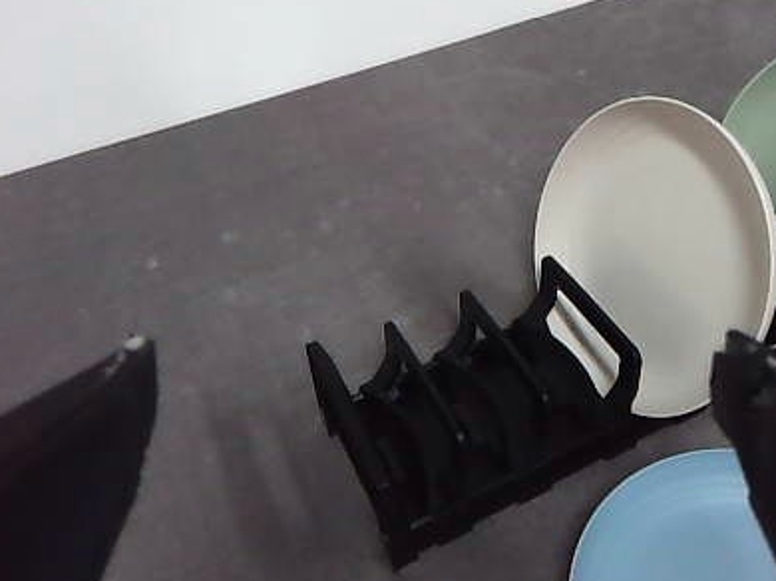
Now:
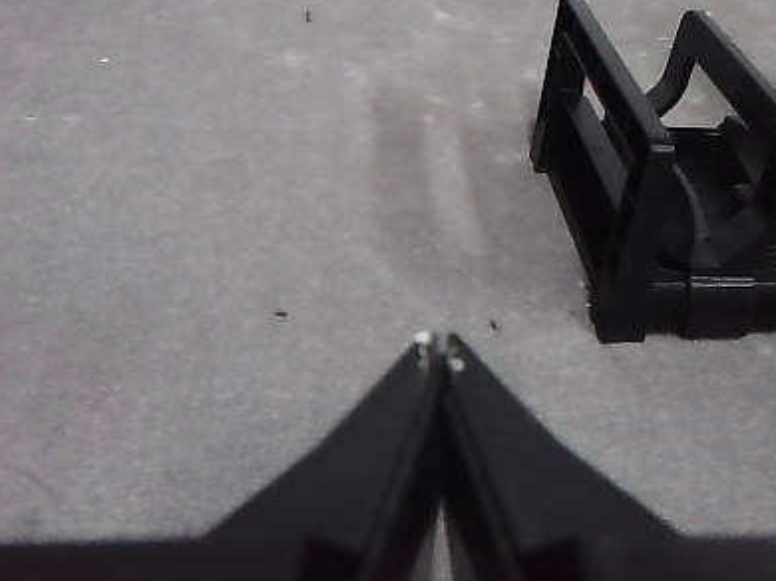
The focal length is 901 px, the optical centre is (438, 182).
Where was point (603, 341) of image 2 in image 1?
[397, 569]
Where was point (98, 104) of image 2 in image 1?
hidden
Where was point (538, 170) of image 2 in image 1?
[330, 434]
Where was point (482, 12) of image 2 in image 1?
[258, 277]
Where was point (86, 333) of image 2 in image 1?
out of view
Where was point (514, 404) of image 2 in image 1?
on the gripper
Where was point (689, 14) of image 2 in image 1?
[386, 323]
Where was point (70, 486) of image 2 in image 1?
out of view
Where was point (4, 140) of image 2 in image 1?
out of view
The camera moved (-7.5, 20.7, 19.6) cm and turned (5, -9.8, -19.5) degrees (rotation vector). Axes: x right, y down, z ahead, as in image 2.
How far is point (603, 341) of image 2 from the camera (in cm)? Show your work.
In image 1: (397, 569)
Lens distortion: small
Without the rotation = (397, 569) rotated by (-5, 9.8, 19.5) degrees = (405, 651)
Parallax in y = 651 − 341 = 310 px
Pixels from centre = 651 − 182 = 469 px
Depth = (focal length × move down − pixels from centre × move ahead) / parallax = (901 × 20.7 − 469 × 19.6) / 310 = (18650.7 − 9192.4) / 310 = 9458.3 / 310 = 30.5 cm
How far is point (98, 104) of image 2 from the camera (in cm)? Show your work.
In image 1: hidden, so can't triangulate
Estimated depth ≈ 40.1 cm
